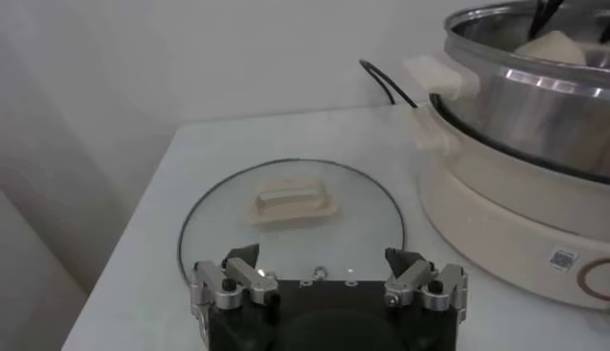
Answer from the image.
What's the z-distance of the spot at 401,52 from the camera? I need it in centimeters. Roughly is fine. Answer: About 59 centimeters.
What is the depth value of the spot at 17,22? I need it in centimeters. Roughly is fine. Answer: 50 centimeters from the camera.
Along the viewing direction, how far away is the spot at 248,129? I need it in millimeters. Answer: Maybe 594 millimeters.
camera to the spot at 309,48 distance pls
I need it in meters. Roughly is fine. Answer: About 0.57 meters.
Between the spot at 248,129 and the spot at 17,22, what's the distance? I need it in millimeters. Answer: Roughly 399 millimeters.
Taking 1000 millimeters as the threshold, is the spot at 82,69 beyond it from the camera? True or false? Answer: false
